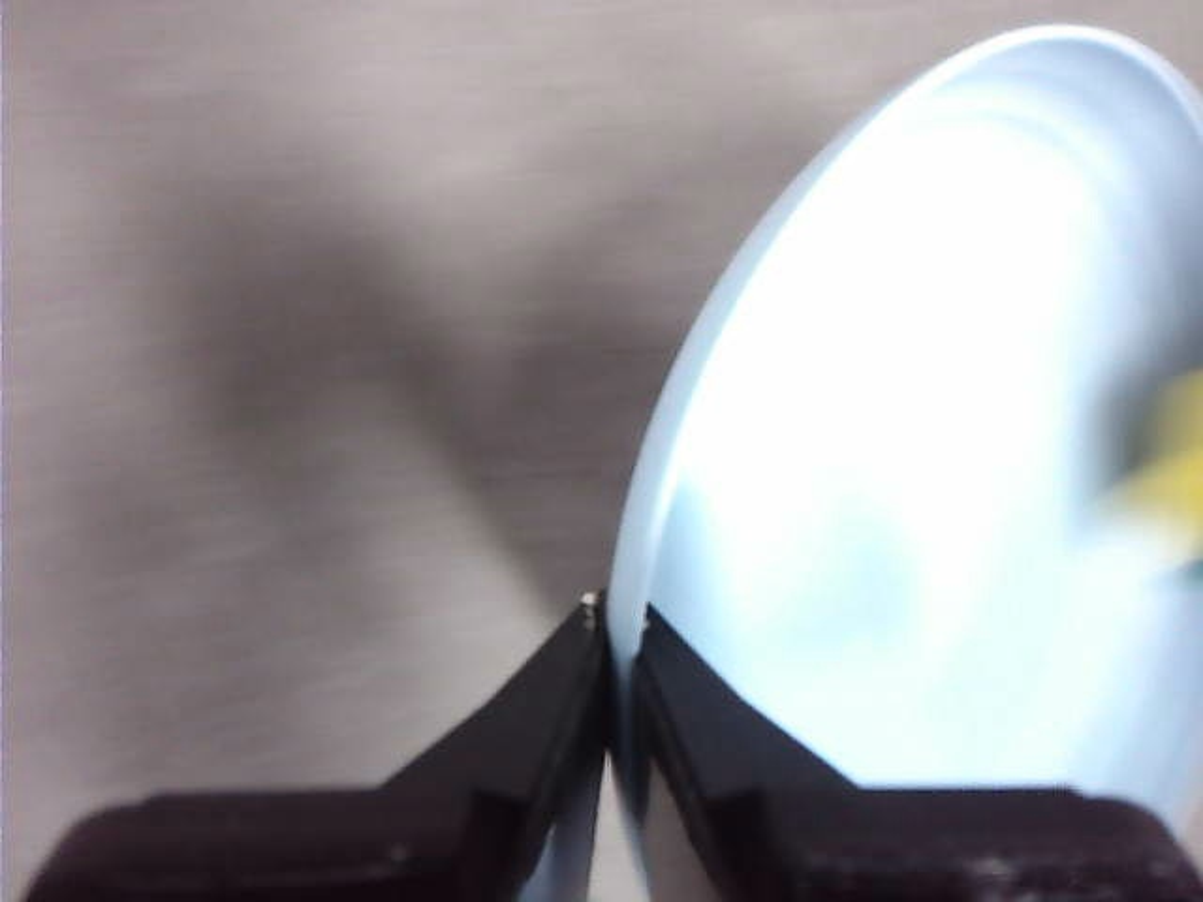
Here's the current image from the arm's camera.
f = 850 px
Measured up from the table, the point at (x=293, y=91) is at 0.0 centimetres.
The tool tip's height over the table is 12.5 centimetres.
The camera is 26.0 centimetres above the table.
